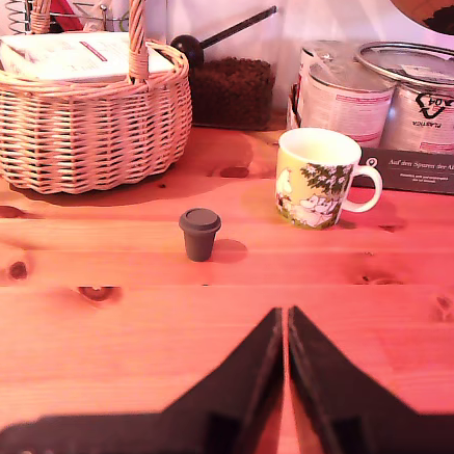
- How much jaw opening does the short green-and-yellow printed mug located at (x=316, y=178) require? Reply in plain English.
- The width of the short green-and-yellow printed mug located at (x=316, y=178) is 10.1 centimetres.
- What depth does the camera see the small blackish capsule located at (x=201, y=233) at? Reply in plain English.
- In camera coordinates, the small blackish capsule located at (x=201, y=233) has a depth of 38.8 centimetres.
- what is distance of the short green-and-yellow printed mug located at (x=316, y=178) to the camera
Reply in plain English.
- Seen from the camera, the short green-and-yellow printed mug located at (x=316, y=178) lies at a depth of 43.9 centimetres.
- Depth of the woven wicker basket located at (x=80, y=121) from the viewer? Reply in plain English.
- In this image, the depth of the woven wicker basket located at (x=80, y=121) is roughly 41.7 centimetres.
